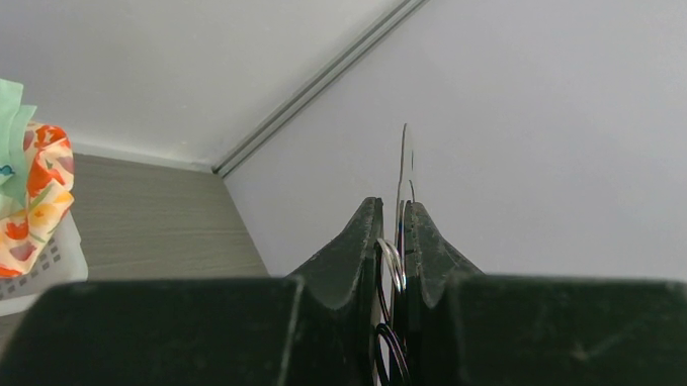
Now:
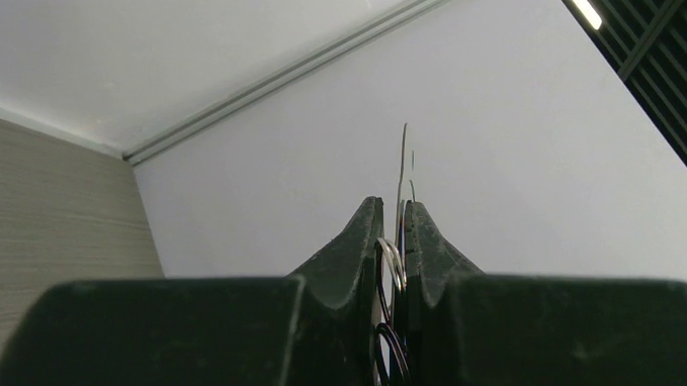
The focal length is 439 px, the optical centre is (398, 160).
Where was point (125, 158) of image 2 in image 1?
[215, 171]
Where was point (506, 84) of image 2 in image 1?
[573, 19]
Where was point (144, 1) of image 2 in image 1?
[193, 22]
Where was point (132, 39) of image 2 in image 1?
[192, 61]
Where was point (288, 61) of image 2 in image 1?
[341, 47]
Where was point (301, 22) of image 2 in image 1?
[344, 5]
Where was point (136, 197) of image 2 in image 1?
[230, 206]
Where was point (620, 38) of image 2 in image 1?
out of view
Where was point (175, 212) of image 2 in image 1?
[267, 214]
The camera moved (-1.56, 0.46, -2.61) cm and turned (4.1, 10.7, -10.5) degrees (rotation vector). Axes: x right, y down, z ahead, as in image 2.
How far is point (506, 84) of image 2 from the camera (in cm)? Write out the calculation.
In image 1: (573, 19)
Lens distortion: small
Without the rotation = (573, 19) rotated by (-4.1, -10.7, 10.5) degrees = (500, 84)
Shift in x = 500 - 506 = -6 px, too small to triangulate
Estimated depth ~ 84.2 cm
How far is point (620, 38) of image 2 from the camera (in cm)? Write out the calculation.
In image 1: out of view, so can't triangulate
Estimated depth ~ 282.9 cm
